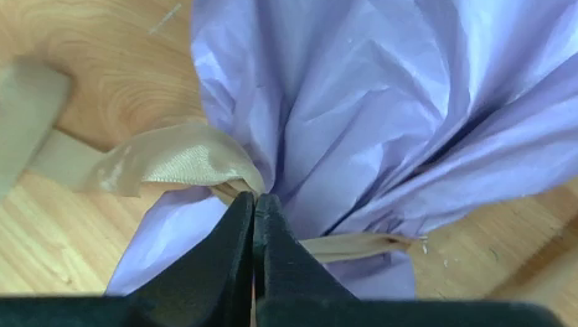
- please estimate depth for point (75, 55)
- about 10.8 in
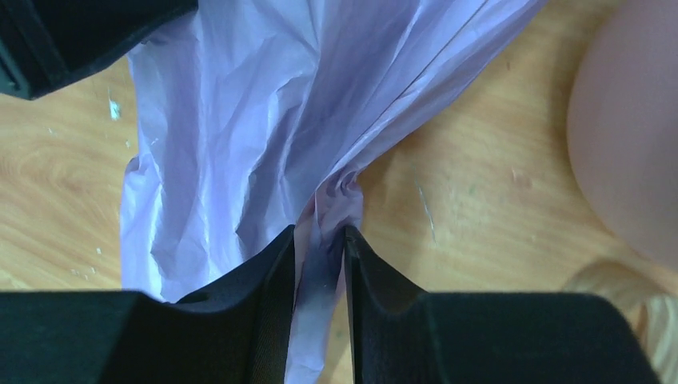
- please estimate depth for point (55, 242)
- about 8.4 in
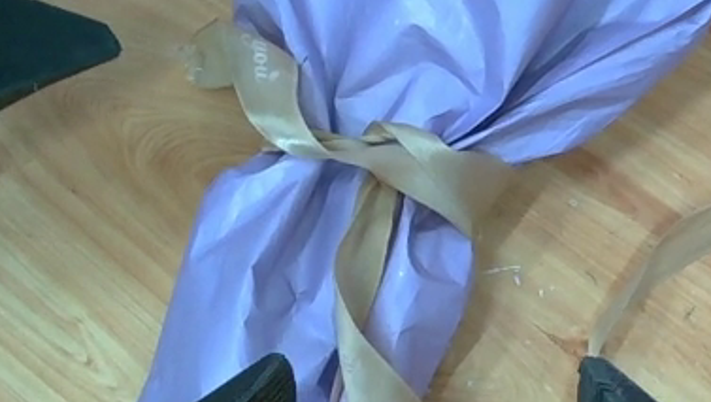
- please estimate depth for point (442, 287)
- about 11.2 in
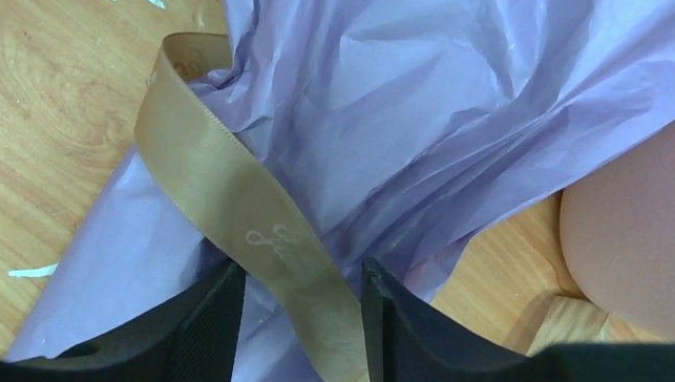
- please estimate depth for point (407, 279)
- about 5.7 in
